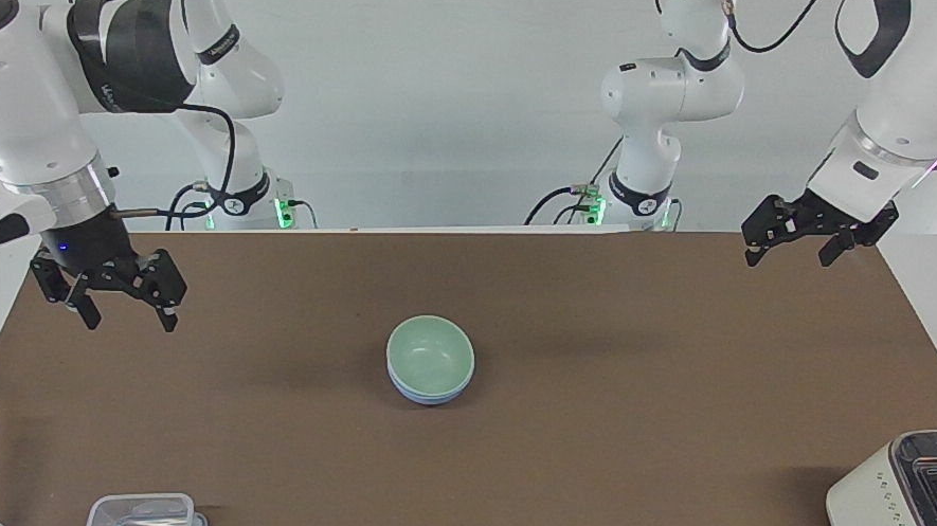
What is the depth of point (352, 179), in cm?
192.2
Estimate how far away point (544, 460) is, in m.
0.97
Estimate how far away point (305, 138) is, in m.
1.79
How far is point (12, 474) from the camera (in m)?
0.94
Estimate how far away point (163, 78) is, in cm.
58.9
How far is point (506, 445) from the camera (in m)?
0.98
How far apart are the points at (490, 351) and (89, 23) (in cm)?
70.6
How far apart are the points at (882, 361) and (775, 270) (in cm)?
23.7
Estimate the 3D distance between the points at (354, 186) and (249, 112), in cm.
82.7
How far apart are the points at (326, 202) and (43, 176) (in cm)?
144.9
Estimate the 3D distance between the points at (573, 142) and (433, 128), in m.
0.40
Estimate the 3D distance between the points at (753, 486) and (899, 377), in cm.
35.9
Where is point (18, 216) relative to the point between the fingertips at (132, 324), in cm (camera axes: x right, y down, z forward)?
-1.5, -8.6, -18.1
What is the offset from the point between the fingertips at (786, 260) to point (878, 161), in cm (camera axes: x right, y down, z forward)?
-2.2, -6.0, -19.9
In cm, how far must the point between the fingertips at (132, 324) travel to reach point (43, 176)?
22.5
